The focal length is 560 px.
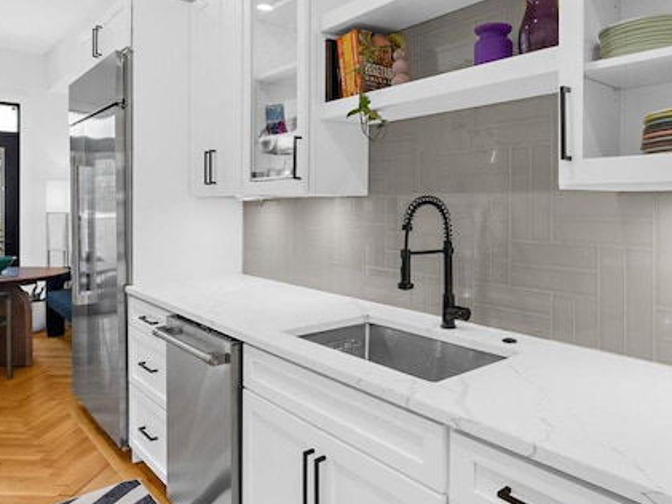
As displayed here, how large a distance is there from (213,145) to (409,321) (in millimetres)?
1379

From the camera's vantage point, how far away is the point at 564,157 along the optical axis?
48.1 inches

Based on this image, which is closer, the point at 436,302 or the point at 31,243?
the point at 436,302

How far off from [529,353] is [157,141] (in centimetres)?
216

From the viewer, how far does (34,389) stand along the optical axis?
4224mm

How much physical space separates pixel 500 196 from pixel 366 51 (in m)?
0.73

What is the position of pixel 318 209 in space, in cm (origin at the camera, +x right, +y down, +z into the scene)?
(-8, -20, 268)

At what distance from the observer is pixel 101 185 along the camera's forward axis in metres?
3.11

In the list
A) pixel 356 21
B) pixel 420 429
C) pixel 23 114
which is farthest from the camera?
pixel 23 114

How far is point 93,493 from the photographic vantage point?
2.72 meters

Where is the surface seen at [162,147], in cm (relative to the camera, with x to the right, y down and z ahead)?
(-87, -54, 295)

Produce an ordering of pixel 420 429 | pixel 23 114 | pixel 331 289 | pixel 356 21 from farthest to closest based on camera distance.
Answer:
pixel 23 114, pixel 331 289, pixel 356 21, pixel 420 429

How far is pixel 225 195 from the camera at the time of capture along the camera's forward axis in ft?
8.97

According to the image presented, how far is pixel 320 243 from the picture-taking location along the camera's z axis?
267 cm

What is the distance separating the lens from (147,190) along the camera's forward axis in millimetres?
2916

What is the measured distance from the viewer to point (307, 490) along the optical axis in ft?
5.24

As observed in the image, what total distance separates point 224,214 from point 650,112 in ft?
8.24

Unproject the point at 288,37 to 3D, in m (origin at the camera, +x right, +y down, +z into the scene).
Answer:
(-0.19, -0.89, 2.30)

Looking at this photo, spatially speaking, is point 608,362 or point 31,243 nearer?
point 608,362

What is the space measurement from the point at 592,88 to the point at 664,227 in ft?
1.49

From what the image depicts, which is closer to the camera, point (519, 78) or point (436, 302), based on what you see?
point (519, 78)

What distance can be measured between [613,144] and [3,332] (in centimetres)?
479

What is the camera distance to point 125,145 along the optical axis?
9.43 feet
